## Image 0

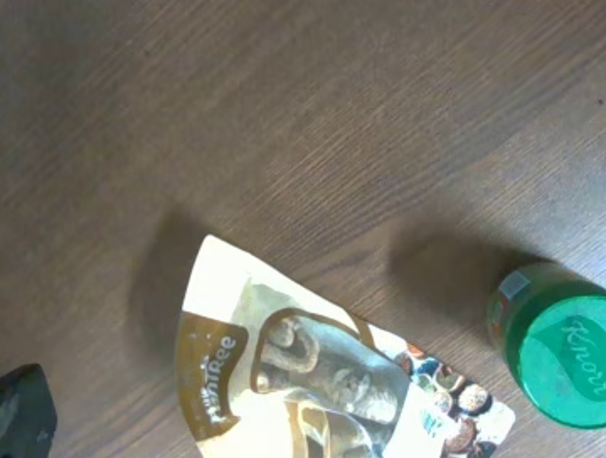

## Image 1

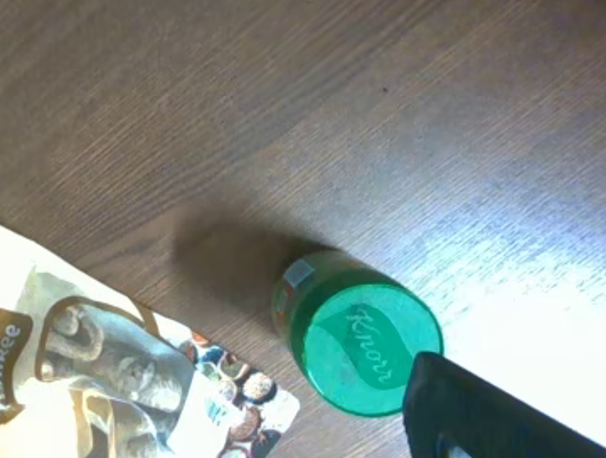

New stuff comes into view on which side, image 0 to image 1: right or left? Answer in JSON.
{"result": "right"}
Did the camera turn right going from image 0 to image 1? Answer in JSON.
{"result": "yes"}
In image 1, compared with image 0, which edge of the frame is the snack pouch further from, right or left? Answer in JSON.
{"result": "right"}
